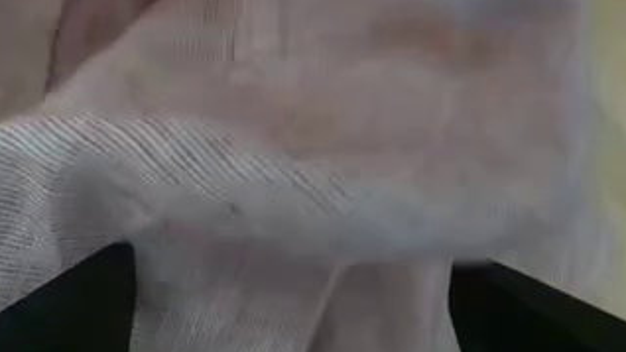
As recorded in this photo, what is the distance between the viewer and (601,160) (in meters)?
0.184

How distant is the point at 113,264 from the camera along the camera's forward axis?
0.093 meters

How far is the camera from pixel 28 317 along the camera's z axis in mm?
74

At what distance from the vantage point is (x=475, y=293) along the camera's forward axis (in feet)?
0.331

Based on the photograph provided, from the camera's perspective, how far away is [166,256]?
103 mm

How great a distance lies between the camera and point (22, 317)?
0.074m

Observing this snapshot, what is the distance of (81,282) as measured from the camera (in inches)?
3.35

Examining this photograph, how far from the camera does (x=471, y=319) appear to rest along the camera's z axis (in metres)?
0.103

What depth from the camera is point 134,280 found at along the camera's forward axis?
0.103 metres
